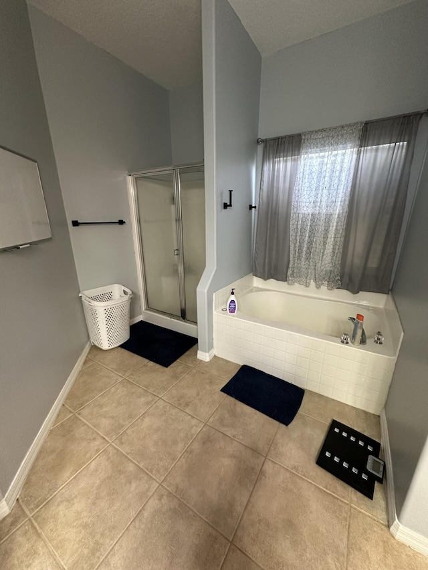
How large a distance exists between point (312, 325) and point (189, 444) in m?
1.63

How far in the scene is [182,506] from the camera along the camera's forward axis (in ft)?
3.44

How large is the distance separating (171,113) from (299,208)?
2097 millimetres

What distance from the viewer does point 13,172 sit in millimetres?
1316

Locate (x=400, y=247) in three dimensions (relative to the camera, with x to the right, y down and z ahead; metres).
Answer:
(1.57, -0.32, 1.88)

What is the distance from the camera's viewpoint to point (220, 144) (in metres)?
1.71

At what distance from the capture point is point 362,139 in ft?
6.00

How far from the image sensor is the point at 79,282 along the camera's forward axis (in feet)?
6.90

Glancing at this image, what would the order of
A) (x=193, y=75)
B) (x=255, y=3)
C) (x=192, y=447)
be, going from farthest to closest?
(x=193, y=75) → (x=255, y=3) → (x=192, y=447)

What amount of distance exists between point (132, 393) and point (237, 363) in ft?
2.98

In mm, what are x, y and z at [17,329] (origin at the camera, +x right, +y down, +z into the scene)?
(-1109, 249, 1256)

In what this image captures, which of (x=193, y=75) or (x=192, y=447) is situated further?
(x=193, y=75)

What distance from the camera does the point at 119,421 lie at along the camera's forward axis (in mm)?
1481

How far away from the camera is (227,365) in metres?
2.01

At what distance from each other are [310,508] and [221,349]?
120cm

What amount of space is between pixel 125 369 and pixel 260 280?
1.69m

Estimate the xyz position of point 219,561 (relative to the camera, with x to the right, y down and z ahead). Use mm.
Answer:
(23, 1100, 884)

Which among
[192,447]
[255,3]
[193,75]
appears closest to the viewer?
[192,447]

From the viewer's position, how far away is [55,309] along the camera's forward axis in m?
1.68

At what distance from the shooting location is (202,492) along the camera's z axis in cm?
110

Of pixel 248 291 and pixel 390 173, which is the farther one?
pixel 248 291

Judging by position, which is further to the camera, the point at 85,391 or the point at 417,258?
the point at 85,391

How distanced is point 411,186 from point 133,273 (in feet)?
9.12
